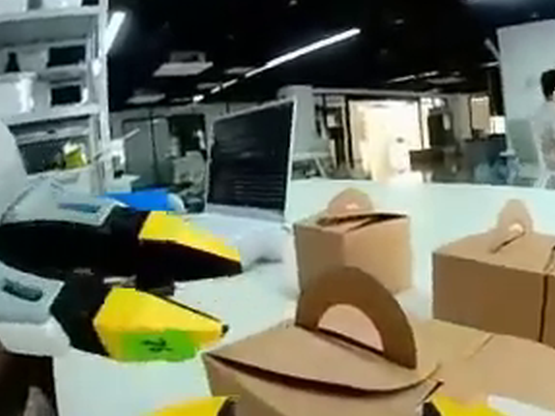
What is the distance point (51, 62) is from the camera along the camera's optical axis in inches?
120.39

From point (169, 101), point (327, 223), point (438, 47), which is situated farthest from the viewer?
point (169, 101)

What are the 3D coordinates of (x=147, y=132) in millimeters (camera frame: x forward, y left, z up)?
(5873, 1975, 1130)

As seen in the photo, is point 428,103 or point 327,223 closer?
point 327,223

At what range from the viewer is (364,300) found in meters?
0.16

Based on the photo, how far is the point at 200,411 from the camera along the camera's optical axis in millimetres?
98

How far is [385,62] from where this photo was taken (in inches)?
200.18

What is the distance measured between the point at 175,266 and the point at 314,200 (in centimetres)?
92.7

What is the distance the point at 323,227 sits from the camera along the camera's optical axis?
413 millimetres

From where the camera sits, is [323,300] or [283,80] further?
[283,80]

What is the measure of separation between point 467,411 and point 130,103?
641.6 centimetres

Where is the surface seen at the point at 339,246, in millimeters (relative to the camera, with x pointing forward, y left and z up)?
(389, -60, -37)

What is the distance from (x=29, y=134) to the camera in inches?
88.35

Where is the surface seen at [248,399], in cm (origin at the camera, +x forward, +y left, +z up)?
(15.0, 1.3, -7.6)

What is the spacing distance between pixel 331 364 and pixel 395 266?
28.8 cm

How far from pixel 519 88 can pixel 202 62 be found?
4214mm

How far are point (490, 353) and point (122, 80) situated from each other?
20.119 feet

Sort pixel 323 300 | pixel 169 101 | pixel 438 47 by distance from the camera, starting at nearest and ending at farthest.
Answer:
pixel 323 300 → pixel 438 47 → pixel 169 101

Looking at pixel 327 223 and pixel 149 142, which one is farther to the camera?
pixel 149 142

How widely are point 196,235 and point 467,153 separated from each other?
5099 mm

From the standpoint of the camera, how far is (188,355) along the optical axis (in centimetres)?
14.7

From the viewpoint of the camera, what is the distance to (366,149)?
5264 mm

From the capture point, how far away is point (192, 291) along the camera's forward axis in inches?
20.16
